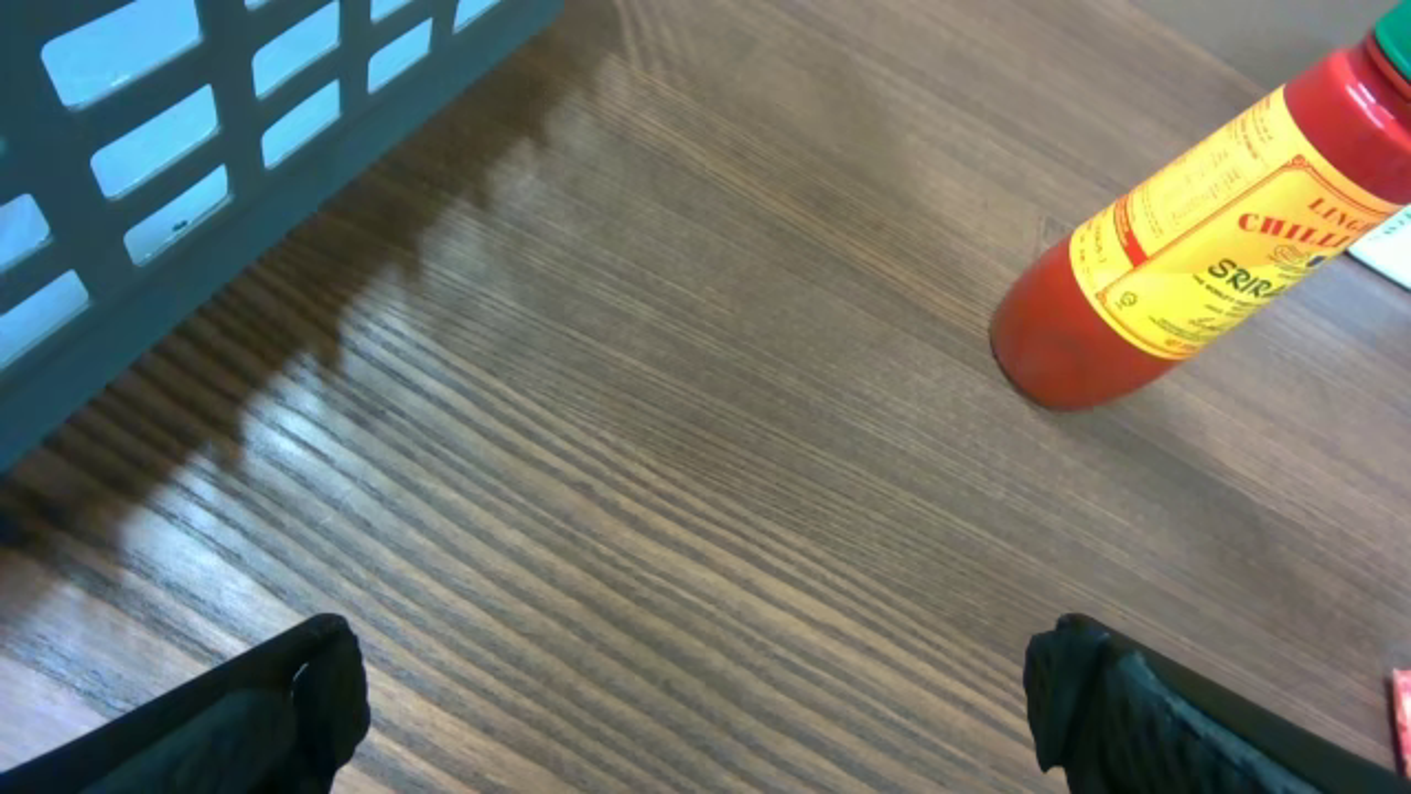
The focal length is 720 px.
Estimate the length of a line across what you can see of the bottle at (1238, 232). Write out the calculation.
Physical span ≈ 5.2 cm
Endpoints: (1185, 155), (1282, 295)
Apparent span = √((1282 - 1185)² + (295 - 155)²) = 170 px
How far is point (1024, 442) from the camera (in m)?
0.272
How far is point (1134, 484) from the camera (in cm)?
28.1
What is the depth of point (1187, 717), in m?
0.069
